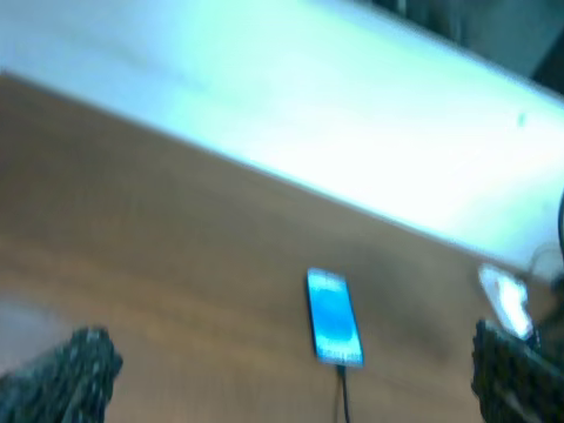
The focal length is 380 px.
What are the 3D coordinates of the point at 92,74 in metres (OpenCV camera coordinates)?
(-0.384, -0.278, 0.786)

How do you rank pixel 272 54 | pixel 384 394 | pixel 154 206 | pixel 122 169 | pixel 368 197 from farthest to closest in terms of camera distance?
pixel 368 197 → pixel 272 54 → pixel 122 169 → pixel 154 206 → pixel 384 394

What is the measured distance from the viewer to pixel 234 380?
450 mm

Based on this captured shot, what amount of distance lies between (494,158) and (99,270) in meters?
0.800

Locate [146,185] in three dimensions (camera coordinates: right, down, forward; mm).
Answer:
(-233, -46, 669)

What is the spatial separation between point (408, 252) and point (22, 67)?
88.9 centimetres

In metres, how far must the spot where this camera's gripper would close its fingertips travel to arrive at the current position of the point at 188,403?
0.372

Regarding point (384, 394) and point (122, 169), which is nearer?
point (384, 394)

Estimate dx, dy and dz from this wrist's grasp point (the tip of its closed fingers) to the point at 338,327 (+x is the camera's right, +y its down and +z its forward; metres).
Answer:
(0.082, 0.139, 0.470)

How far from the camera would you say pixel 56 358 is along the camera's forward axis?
2.97 inches

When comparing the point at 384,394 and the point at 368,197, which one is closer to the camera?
the point at 384,394

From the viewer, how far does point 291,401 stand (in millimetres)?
455

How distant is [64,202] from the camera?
1.867 ft

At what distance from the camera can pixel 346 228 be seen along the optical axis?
31.86 inches

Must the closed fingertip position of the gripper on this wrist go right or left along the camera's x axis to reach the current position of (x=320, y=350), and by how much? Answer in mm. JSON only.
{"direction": "right", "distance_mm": 49}

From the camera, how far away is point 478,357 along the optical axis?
0.301 feet

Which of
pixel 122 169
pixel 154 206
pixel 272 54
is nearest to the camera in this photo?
pixel 154 206

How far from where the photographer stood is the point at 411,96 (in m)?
0.764

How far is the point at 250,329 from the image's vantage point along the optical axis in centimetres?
51.4

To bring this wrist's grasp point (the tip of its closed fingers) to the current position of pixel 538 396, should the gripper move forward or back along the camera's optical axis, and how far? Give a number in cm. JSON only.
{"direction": "back", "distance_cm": 2.6}

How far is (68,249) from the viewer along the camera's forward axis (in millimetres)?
507

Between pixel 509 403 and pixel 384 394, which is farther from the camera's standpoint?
pixel 384 394

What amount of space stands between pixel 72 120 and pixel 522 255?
1090 mm

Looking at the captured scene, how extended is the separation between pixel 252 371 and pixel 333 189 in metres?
0.519

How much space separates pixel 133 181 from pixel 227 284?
258 millimetres

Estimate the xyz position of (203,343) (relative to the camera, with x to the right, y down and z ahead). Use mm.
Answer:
(-96, 163, 473)

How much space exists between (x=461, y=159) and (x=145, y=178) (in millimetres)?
658
